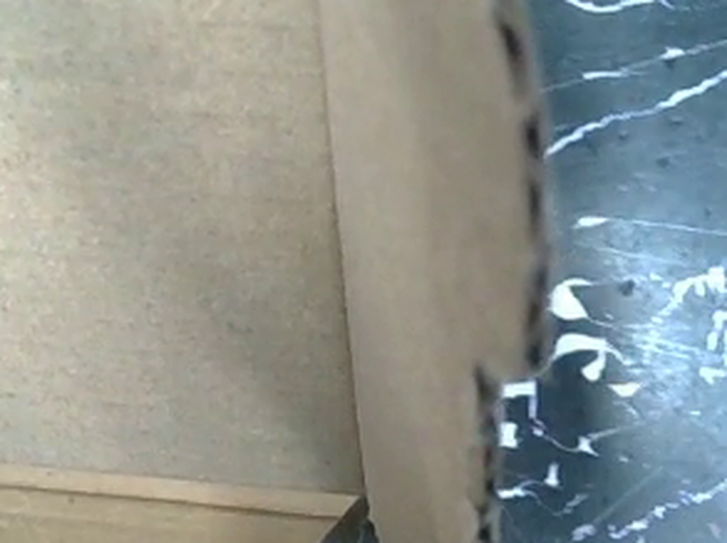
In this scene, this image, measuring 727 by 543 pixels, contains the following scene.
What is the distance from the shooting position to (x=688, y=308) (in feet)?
0.721

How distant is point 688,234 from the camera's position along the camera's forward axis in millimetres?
221

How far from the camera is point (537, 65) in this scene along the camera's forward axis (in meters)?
0.229

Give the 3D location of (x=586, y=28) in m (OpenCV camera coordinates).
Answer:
(0.052, -0.056, 0.228)

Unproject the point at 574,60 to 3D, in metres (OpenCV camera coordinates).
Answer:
(0.049, -0.048, 0.228)

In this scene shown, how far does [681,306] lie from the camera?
0.722ft

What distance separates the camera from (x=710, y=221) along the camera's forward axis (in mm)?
220

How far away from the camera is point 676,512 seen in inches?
8.56

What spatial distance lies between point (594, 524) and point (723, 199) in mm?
81

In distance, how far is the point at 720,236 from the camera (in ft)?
0.719

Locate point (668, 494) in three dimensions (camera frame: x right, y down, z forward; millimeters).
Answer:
(71, 52, 218)

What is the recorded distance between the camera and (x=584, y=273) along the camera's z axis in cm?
22.5

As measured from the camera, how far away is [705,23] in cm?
22.3
